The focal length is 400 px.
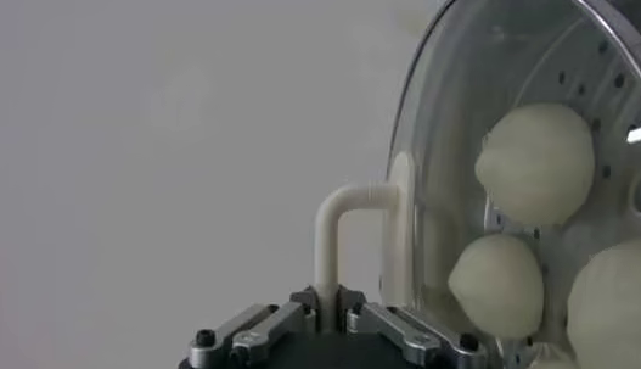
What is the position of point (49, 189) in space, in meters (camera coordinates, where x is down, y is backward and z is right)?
(0.006, -0.516, -0.359)

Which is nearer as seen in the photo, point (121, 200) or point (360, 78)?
point (121, 200)

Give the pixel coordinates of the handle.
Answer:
[327, 234]

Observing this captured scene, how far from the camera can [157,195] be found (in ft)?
1.704

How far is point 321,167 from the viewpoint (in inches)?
21.44

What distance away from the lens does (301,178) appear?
1.770ft

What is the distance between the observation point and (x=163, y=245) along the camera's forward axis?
0.509m

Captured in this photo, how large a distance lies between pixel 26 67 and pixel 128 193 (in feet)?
0.757

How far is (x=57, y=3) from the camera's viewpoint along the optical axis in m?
0.561

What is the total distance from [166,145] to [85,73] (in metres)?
0.154

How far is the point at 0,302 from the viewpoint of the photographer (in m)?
0.484

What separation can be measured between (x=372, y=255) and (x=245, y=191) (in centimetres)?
18.9

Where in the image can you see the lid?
(443, 129)

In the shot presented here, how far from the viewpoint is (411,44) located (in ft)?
1.914

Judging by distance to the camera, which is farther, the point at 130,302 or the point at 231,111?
the point at 231,111

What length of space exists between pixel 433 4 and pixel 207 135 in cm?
37.9

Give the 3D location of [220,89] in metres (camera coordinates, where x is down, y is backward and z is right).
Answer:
(-0.130, -0.552, -0.138)

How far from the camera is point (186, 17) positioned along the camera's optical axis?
56.7 cm
